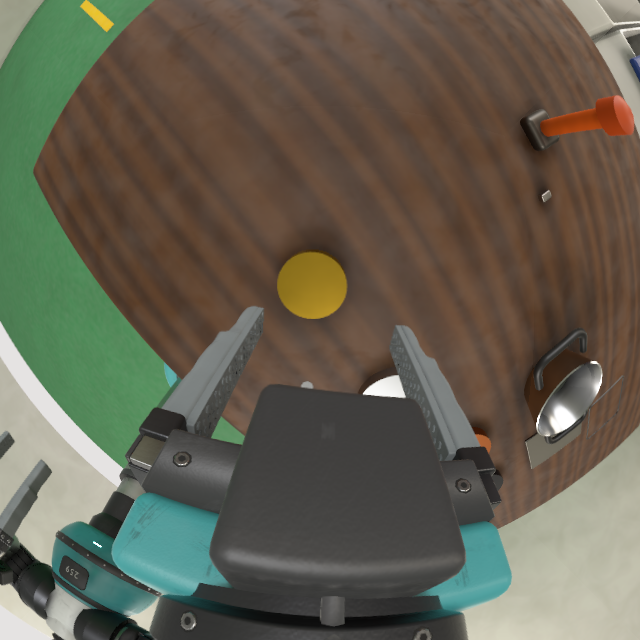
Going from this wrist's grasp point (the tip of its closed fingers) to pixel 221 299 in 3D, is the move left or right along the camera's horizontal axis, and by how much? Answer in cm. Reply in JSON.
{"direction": "left", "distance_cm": 9.6}

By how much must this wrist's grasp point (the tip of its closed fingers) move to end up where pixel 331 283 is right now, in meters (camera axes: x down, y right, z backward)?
(-0.034, 0.004, -0.046)

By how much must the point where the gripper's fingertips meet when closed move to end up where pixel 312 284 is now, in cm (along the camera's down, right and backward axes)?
(-3.3, -1.1, -4.7)

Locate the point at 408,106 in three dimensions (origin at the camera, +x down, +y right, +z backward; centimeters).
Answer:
(-17.0, 7.1, -16.3)

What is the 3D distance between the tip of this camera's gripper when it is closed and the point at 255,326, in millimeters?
46

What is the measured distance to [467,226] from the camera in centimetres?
20.1

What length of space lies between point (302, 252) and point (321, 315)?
5.4cm

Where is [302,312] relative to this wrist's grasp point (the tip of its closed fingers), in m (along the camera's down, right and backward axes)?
(-0.011, -0.020, -0.057)

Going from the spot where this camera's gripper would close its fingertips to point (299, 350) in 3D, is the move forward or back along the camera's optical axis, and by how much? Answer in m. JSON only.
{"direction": "forward", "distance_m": 0.089}

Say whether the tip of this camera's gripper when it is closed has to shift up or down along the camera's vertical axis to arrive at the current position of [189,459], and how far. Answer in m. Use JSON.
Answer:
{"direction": "down", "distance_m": 0.027}

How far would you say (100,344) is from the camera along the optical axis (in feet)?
4.208

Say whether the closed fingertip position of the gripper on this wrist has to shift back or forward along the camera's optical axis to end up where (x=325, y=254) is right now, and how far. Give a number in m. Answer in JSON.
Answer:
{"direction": "forward", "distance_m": 0.039}

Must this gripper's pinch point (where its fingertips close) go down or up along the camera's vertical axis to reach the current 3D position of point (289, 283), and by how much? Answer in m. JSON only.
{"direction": "up", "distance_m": 0.034}

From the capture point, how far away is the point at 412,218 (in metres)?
0.202

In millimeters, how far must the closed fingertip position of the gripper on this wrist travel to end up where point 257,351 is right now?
116

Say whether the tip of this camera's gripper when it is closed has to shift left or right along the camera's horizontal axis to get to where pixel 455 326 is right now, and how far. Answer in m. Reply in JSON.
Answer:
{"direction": "right", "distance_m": 0.124}

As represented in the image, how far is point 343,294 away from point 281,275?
52 millimetres

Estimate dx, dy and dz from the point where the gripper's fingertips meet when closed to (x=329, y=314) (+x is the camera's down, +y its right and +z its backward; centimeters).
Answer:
(-1.0, 0.3, -5.7)

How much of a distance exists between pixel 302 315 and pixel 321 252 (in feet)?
0.179

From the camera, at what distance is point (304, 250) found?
0.217 metres
